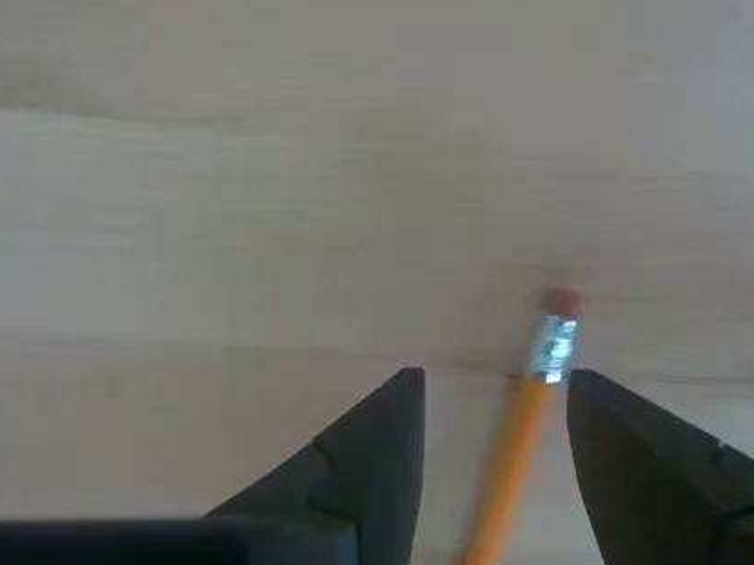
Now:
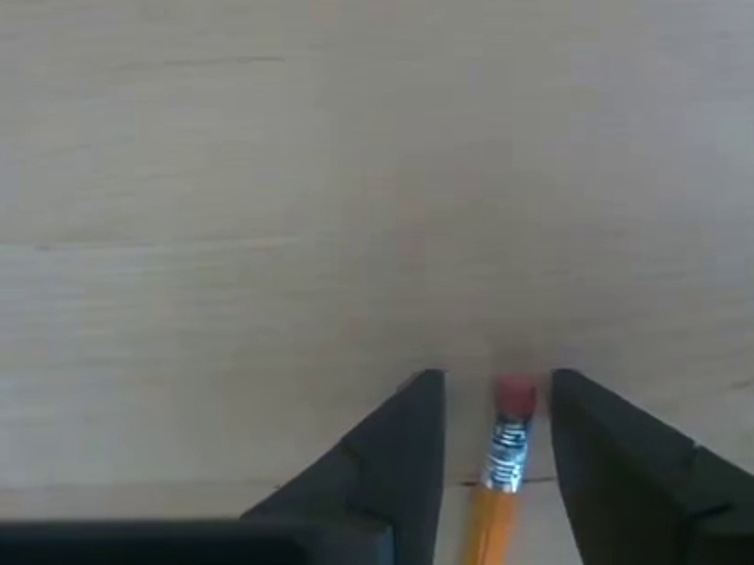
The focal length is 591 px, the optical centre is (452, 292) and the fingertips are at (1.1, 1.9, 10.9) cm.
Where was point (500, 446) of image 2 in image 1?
[547, 339]
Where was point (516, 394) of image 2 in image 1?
[566, 297]
